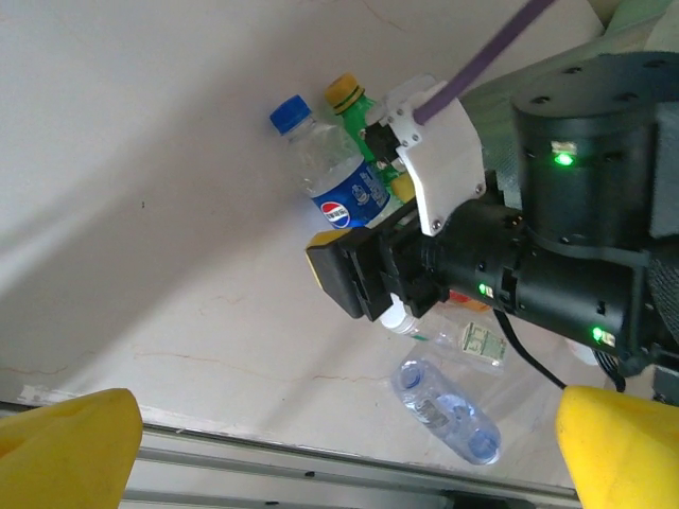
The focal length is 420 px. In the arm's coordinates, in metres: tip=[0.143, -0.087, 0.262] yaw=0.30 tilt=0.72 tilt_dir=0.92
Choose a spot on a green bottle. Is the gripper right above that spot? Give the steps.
Green bottle: at (347, 100)
Spot straight below the gripper: (142, 288)
Error right in the image ≈ 0.155 m
Error up in the image ≈ 0.148 m
Image right, in the arm's axes = (cos(yaw), sin(yaw)) = (cos(0.30), sin(0.30)) = (0.955, 0.296)
Image up, in the arm's axes = (-sin(yaw), cos(yaw)) = (-0.296, 0.955)
Move = error right × image right + error up × image up = 0.155 × (0.955, 0.296) + 0.148 × (-0.296, 0.955) = (0.104, 0.187) m
Target = tip + move = (0.143, -0.087) + (0.104, 0.187) = (0.247, 0.100) m
Length of the move = √(0.104² + 0.187²) = 0.214 m
Lined up (within 0.02 m)? 0.214 ≥ 0.02, so no
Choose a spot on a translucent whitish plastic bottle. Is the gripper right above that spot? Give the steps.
Translucent whitish plastic bottle: at (331, 169)
Spot straight below the gripper: (142, 288)
Error right in the image ≈ 0.133 m
Error up in the image ≈ 0.089 m
Image right, in the arm's axes = (cos(yaw), sin(yaw)) = (cos(0.30), sin(0.30)) = (0.955, 0.296)
Image up, in the arm's axes = (-sin(yaw), cos(yaw)) = (-0.296, 0.955)
Move = error right × image right + error up × image up = 0.133 × (0.955, 0.296) + 0.089 × (-0.296, 0.955) = (0.101, 0.124) m
Target = tip + move = (0.143, -0.087) + (0.101, 0.124) = (0.244, 0.037) m
Length of the move = √(0.101² + 0.124²) = 0.160 m
Lined up (within 0.02 m)? 0.160 ≥ 0.02, so no
